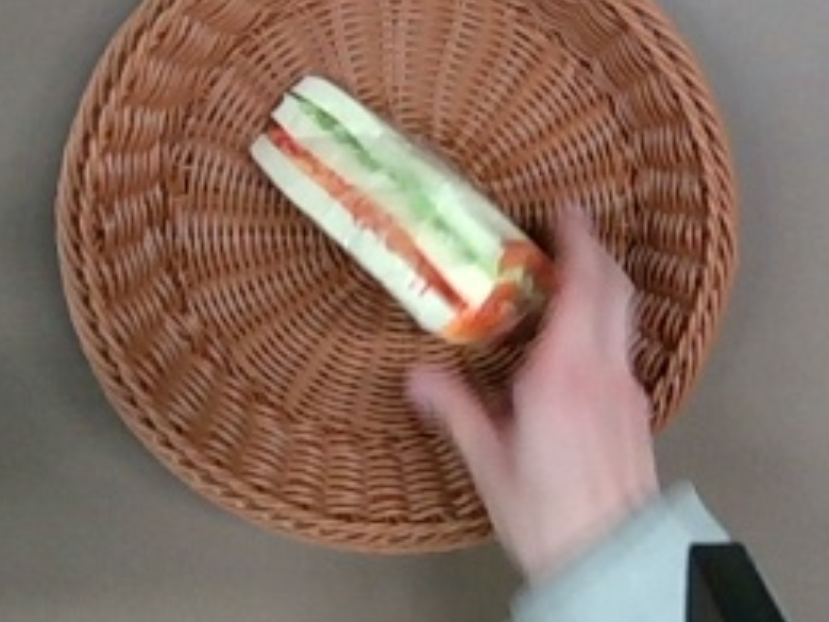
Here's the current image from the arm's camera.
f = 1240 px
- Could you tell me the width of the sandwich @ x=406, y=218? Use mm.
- About 53 mm
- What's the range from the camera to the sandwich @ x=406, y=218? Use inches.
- About 19.9 in
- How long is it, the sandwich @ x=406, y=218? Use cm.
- About 14.0 cm
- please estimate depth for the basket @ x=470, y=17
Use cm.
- About 56.7 cm
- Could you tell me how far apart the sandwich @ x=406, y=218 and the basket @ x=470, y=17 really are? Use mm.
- About 110 mm
